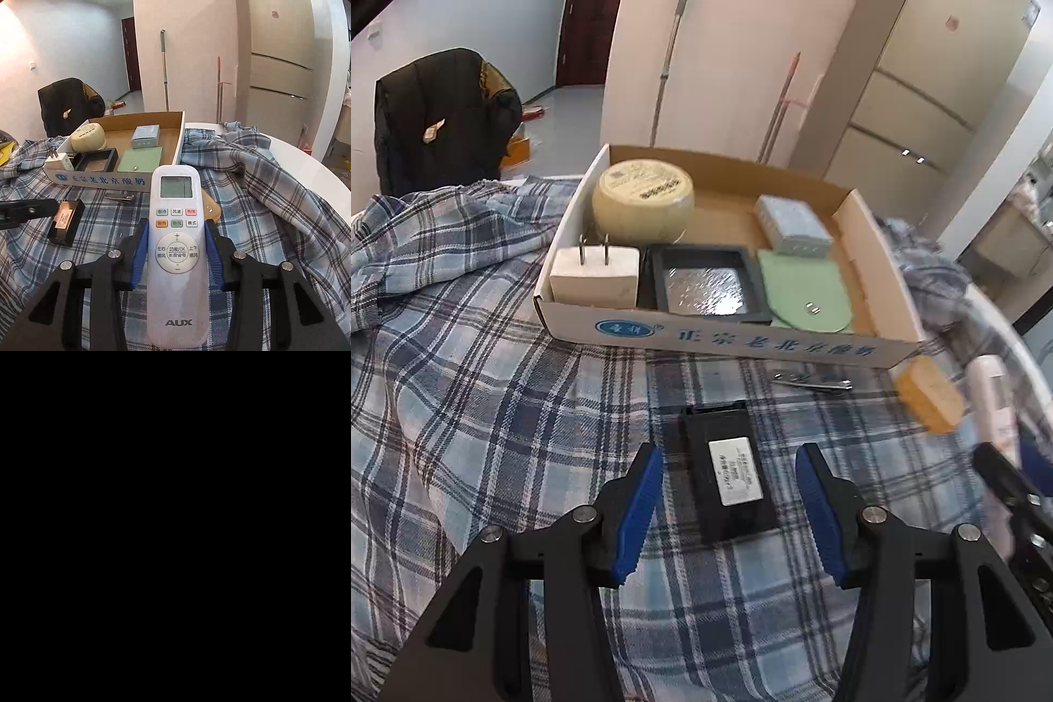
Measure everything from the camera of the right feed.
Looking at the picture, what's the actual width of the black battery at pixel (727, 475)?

It measures about 34 mm.

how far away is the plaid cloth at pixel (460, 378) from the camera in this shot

Estimated at 146 mm.

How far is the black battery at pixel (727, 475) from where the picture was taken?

It's roughly 146 mm from the lens.

